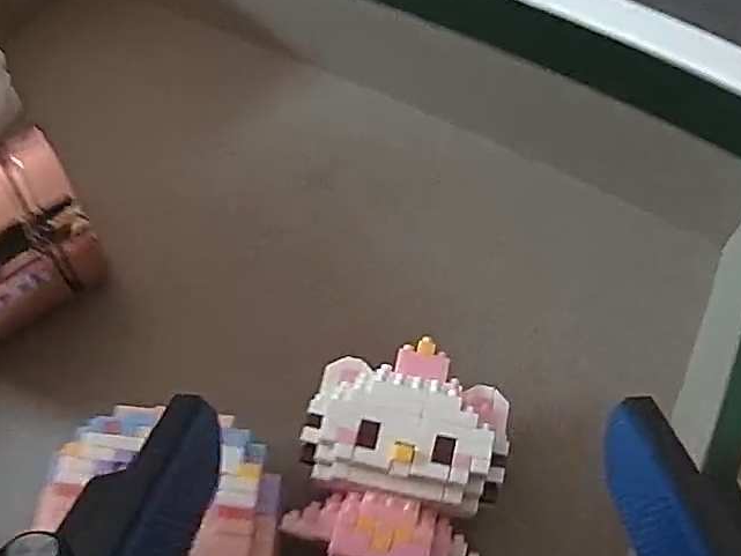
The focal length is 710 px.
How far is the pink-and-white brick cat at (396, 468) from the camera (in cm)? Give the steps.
Physical size ≈ 4.2 cm
Edges: (302, 446), (495, 491)
Size in pixels = sqrt((495 - 302)^2 + (491 - 446)^2) = 198 px
Distance from the camera = focal length * physical size / size in pixels = 710 * 4.2 / 198 = 15.1 cm
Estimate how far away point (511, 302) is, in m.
0.19
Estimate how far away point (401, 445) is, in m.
0.14
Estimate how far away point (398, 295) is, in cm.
19.2
